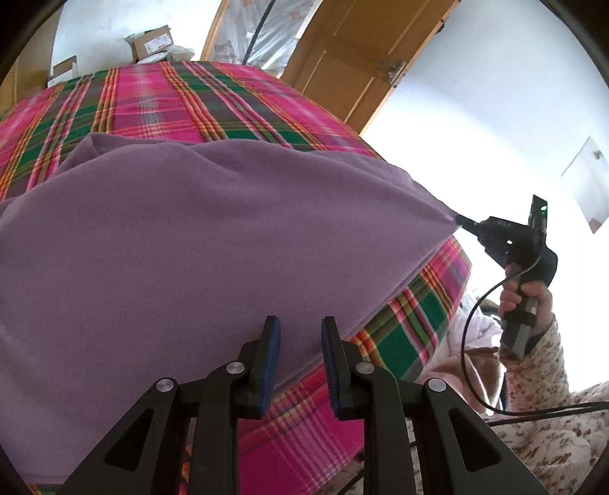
<question>Find the distance between the point at (x=364, y=301) and the camera. [cm]</question>
<answer>16.8 cm</answer>
<question>Find the distance between the point at (x=267, y=424) and the camera. [cm]</question>
<answer>10.3 cm</answer>
<question>Find the distance between the point at (x=329, y=213) and the camera. [cm]</question>
<answer>19.8 cm</answer>
<question>Find the distance between the point at (x=297, y=420) and the camera. [cm]</question>
<answer>11.0 cm</answer>
<question>Find the distance between the point at (x=383, y=206) and the camera. [cm]</question>
<answer>24.2 cm</answer>
<question>Find the distance between the point at (x=295, y=347) and the camera. [cm]</question>
<answer>12.8 cm</answer>
